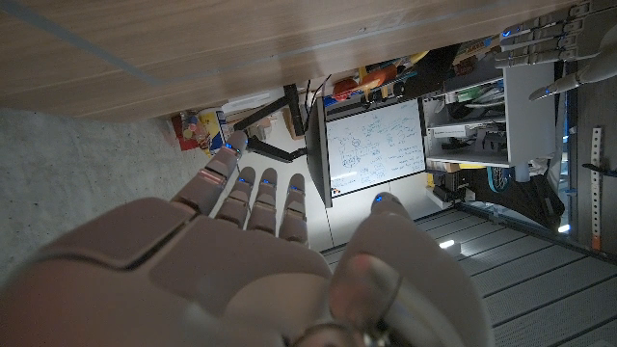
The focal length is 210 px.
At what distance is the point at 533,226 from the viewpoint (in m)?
2.036

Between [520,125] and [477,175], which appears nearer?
[520,125]

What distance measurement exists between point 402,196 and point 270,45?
8.778 ft

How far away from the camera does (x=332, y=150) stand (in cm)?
224.8

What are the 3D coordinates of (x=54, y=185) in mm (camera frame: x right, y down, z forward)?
(-476, 12, 407)

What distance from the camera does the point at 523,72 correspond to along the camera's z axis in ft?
4.969

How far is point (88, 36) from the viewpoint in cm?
24.3

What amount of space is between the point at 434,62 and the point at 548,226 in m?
2.038

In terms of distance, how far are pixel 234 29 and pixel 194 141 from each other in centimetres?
74.9

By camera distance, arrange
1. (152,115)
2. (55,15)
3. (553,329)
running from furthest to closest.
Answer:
(553,329)
(152,115)
(55,15)

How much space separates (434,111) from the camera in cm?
233.3

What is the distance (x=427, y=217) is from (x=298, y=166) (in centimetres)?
181.6

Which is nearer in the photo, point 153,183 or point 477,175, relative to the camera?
point 153,183

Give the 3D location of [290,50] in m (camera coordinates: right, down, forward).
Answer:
(-0.027, -0.238, 0.430)

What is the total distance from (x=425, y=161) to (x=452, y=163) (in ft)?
0.824

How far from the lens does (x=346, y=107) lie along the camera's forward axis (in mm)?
2191

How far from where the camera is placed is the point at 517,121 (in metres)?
1.582

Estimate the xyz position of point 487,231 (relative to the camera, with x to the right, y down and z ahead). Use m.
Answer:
(1.938, 0.520, 2.261)

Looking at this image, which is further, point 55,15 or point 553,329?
point 553,329

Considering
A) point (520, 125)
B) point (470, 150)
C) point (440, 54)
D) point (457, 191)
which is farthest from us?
point (457, 191)

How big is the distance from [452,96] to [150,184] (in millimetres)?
2534

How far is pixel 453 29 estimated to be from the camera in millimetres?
592

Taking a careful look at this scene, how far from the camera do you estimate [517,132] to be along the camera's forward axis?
160.2 centimetres
